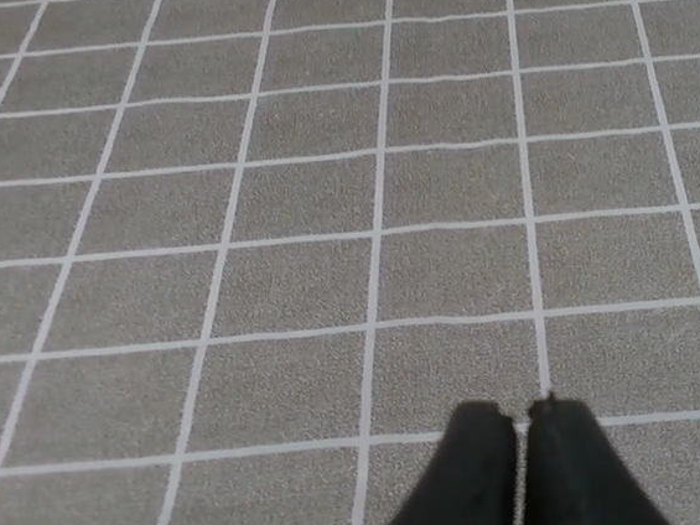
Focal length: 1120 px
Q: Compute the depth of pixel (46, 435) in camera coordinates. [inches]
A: 12.2 in
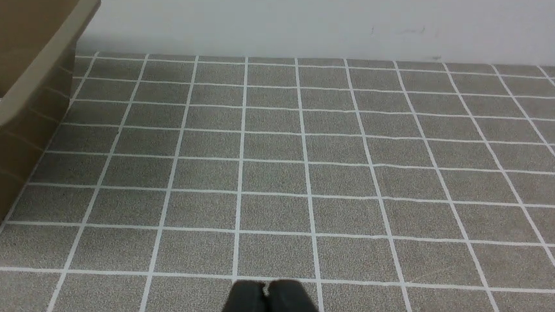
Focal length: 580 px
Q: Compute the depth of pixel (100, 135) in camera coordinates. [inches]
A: 17.6 in
